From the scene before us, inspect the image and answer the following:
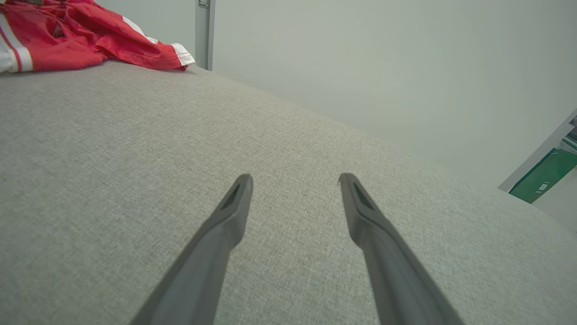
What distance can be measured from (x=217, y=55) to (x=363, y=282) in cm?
74.2

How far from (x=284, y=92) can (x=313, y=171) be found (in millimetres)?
500

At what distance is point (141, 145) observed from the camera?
186mm

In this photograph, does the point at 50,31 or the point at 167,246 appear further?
the point at 50,31

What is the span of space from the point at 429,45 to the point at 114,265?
62.4cm

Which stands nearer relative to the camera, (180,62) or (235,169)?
(235,169)

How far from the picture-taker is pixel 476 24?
43.0cm

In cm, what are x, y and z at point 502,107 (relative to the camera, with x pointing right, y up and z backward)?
(47.4, 11.8, -47.6)

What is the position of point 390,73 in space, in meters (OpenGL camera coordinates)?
(0.246, 0.212, -0.533)

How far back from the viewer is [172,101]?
0.256m

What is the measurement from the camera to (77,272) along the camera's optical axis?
0.111 m

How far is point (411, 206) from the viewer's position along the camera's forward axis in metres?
0.214

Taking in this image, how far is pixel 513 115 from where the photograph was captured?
1.557 feet

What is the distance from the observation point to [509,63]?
436 millimetres

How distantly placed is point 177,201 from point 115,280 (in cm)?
5.5

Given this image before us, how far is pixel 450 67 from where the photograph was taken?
48.1 centimetres

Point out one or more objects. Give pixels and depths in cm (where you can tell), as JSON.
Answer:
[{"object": "green box", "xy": [545, 173]}, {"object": "garment", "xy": [68, 41], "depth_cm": 27.0}]

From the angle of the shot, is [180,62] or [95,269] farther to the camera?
[180,62]
